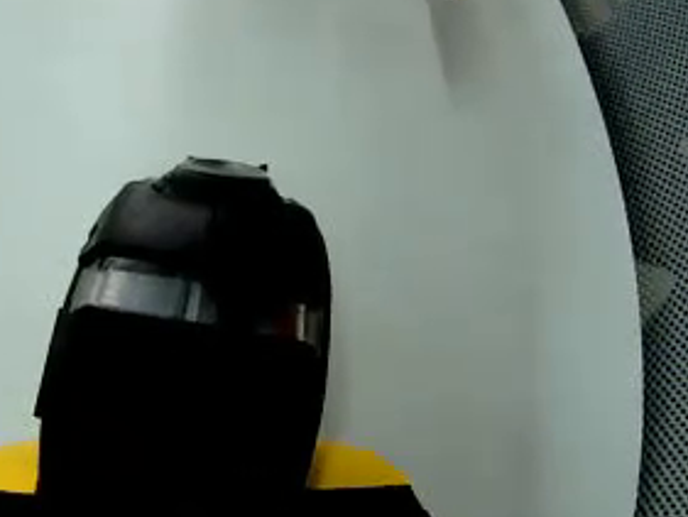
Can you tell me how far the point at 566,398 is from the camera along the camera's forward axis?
0.187 meters

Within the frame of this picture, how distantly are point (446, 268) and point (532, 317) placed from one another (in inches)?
1.64

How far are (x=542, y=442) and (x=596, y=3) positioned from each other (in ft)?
0.859

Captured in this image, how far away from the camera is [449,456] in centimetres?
16.7

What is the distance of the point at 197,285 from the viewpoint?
7.0 cm

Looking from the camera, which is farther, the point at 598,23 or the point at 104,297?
the point at 598,23

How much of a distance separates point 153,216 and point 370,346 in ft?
0.365

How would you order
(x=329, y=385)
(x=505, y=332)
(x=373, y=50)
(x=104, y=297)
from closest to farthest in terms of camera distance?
(x=104, y=297) < (x=329, y=385) < (x=505, y=332) < (x=373, y=50)

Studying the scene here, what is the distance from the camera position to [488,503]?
0.545 ft

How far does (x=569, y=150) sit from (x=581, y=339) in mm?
86

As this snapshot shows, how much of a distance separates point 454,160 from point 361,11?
0.084m

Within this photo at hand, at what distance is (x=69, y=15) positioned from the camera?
0.184 metres

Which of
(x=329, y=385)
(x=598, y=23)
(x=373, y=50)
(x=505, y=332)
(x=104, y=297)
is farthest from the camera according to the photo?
(x=598, y=23)

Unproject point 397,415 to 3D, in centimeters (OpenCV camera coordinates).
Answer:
(2.0, 5.1, 16.7)

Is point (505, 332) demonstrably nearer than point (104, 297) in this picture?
No

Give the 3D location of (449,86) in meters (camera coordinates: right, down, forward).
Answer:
(0.050, -0.073, 0.220)

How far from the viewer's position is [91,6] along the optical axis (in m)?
0.189

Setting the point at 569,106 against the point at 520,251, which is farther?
the point at 569,106

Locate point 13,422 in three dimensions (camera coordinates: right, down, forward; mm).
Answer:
(-98, 55, 131)

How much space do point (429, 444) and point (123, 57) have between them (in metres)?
0.186

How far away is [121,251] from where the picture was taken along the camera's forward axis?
0.068 meters

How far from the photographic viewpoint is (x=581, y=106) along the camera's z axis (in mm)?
241

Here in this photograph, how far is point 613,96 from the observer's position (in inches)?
10.04
